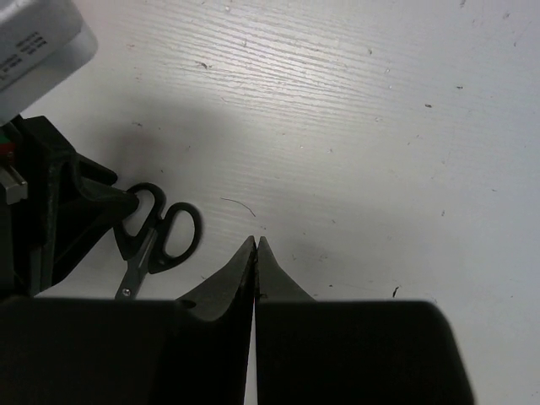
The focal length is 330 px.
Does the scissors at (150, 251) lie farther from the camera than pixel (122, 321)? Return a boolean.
True
